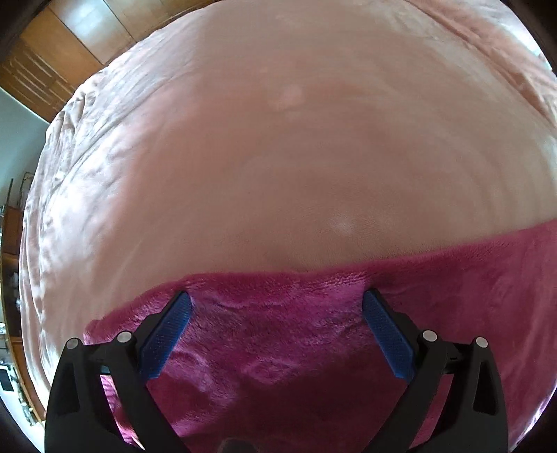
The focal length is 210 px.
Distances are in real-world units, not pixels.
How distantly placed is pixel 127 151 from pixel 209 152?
14.8 cm

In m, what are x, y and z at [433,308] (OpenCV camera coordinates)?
(0.103, 0.051, 0.108)

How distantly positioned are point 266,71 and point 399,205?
0.216m

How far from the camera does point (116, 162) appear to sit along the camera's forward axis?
0.739 feet

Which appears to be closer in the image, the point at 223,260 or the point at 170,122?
the point at 223,260

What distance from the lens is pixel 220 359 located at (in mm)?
127

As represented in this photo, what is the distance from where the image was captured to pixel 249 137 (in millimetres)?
183

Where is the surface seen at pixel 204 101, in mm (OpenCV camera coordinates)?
(-87, -155, 213)

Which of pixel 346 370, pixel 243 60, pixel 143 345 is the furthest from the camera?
pixel 243 60

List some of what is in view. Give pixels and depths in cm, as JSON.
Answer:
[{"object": "peach bedspread", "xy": [279, 157], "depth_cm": 16.9}, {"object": "magenta fleece pants", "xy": [279, 342], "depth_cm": 12.5}]

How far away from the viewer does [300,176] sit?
0.159m

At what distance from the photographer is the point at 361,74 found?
0.186 m

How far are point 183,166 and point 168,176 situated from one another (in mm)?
20

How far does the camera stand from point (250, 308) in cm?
12.8

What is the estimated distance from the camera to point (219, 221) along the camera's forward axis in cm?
16.2

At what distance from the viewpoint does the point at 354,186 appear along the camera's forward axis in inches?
5.82

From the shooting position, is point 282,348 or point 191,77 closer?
point 282,348

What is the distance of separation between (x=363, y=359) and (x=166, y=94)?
376 mm
